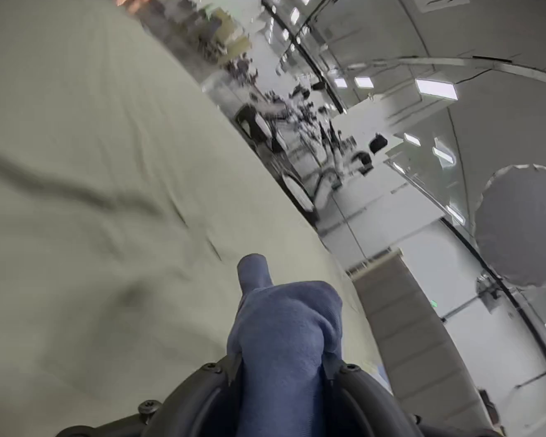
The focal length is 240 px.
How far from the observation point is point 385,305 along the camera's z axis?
110.3cm

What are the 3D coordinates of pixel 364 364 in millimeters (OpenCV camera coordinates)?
(303, 474, 634)

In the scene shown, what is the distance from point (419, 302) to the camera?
0.987 meters

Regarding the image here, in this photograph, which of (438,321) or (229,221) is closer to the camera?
(229,221)

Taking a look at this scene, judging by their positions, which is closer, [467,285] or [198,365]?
[198,365]

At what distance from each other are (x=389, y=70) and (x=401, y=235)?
6.231 meters

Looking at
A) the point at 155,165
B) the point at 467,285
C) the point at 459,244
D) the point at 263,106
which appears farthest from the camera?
the point at 459,244

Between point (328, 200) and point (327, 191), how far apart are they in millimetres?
1705

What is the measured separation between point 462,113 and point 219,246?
782.0cm

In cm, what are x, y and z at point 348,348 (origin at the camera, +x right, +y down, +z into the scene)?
(22.5, 38.2, 60.4)

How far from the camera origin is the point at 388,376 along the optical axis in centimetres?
80.4

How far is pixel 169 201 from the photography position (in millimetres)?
304

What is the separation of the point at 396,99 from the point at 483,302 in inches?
263.55

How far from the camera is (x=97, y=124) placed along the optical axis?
0.245 m

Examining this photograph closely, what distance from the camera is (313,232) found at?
1.201 meters

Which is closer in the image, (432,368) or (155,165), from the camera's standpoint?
(155,165)

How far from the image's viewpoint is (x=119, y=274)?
0.583 feet

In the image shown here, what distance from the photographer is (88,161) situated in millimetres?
206

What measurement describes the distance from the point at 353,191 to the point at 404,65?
5136 millimetres

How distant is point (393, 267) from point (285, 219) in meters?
0.842

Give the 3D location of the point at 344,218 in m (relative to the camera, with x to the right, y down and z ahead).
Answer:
(1.182, -0.025, 3.815)

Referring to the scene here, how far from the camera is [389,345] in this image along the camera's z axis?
3.027ft

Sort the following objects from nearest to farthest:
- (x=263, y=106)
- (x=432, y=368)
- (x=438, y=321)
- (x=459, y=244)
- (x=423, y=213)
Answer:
(x=432, y=368) → (x=438, y=321) → (x=423, y=213) → (x=263, y=106) → (x=459, y=244)
